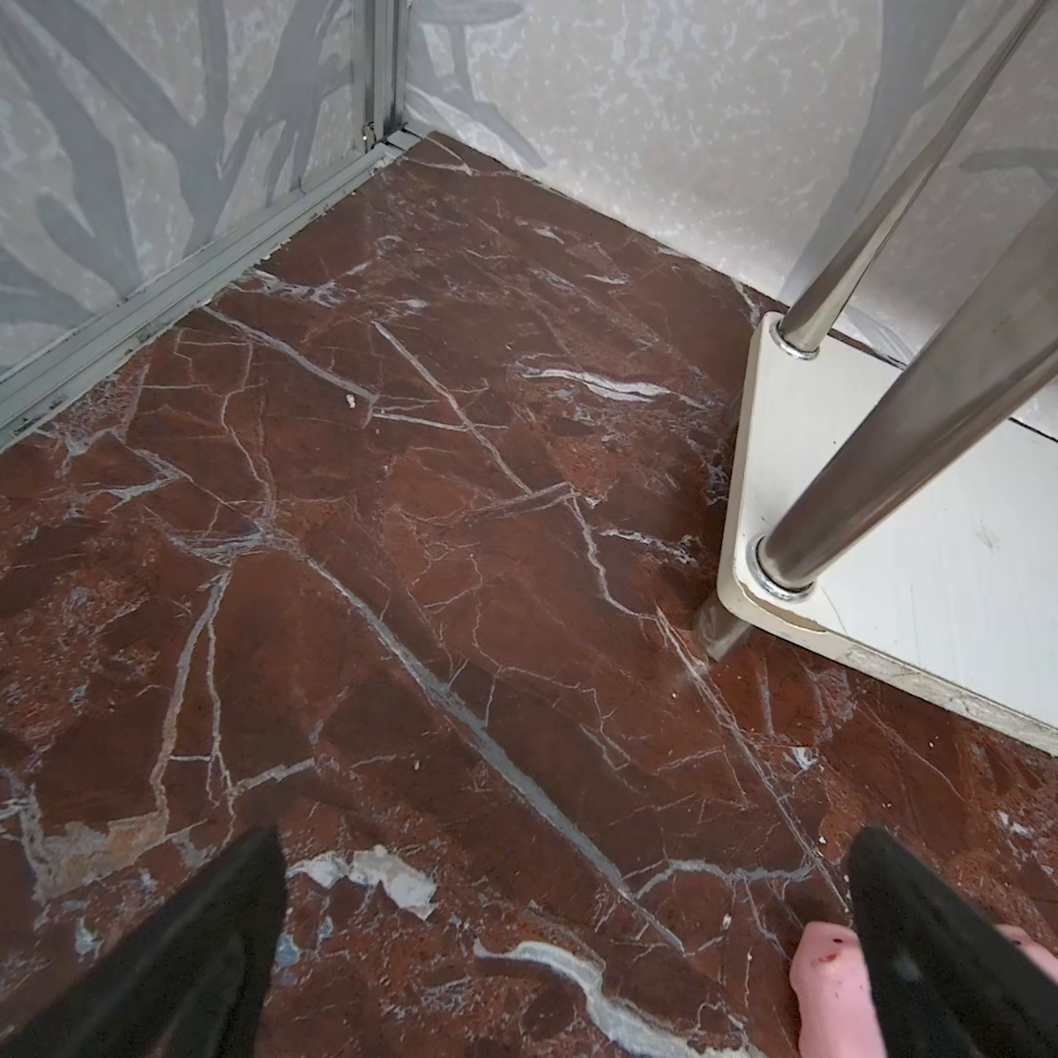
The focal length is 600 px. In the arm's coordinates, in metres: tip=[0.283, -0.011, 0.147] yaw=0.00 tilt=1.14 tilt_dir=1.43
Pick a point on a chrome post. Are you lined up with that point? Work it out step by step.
Chrome post: at (818, 306)
Where the gripper would land if lowered vertically: (444, 946)
Offset right in the image ≈ 0.154 m
Offset up in the image ≈ 0.264 m
Image right, in the arm's axes = (cos(yaw), sin(yaw)) = (cos(0.00), sin(0.00)) = (1.000, 0.000)
Image up, in the arm's axes = (-sin(yaw), cos(yaw)) = (0.000, 1.000)
Move = offset right × image right + offset up × image up = 0.154 × (1.000, 0.000) + 0.264 × (0.000, 1.000) = (0.154, 0.264) m
Goal = tip + move = (0.283, -0.011) + (0.154, 0.264) = (0.437, 0.253) m
Distance to move = √(0.154² + 0.264²) = 0.306 m
Lined up (within 0.02 m)? 0.306 ≥ 0.02, so no
